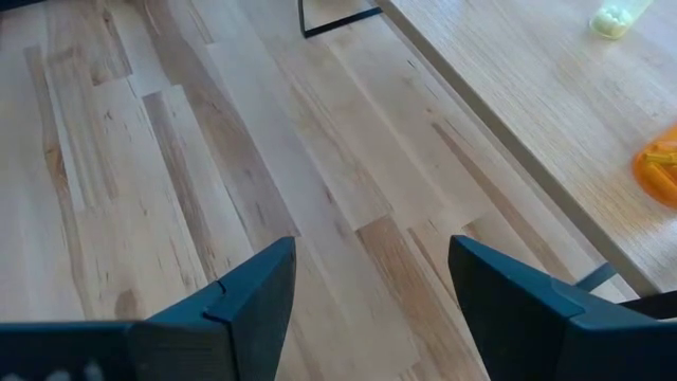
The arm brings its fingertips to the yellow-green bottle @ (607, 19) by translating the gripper 16.0 cm right, 8.3 cm up and 15.2 cm forward.
